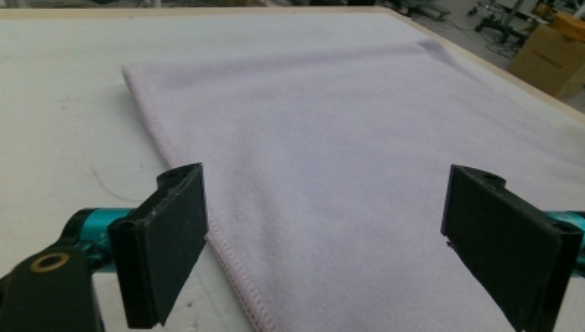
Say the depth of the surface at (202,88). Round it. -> 25 cm.
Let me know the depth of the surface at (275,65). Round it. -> 30 cm.
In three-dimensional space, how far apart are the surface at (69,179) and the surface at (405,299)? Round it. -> 18 cm.
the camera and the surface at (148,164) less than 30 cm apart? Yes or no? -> Yes.
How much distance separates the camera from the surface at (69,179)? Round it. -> 16 cm.
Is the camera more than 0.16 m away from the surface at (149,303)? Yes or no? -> No.
